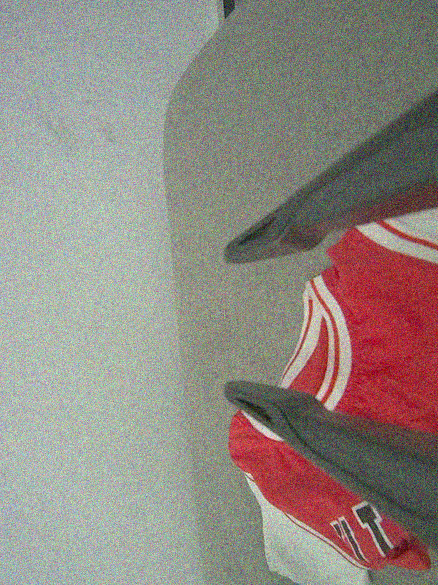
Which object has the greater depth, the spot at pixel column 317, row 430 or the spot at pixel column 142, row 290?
the spot at pixel column 142, row 290
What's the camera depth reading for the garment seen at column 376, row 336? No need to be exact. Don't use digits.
nineteen centimetres
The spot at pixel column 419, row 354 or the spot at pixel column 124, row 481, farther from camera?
the spot at pixel column 124, row 481
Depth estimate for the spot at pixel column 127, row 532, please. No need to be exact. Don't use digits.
fifty-four centimetres
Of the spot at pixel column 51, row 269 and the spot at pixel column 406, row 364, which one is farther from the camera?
the spot at pixel column 51, row 269
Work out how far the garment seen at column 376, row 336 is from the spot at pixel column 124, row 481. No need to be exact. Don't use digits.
fifty-eight centimetres
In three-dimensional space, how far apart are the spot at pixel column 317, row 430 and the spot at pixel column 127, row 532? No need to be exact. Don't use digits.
sixty-nine centimetres
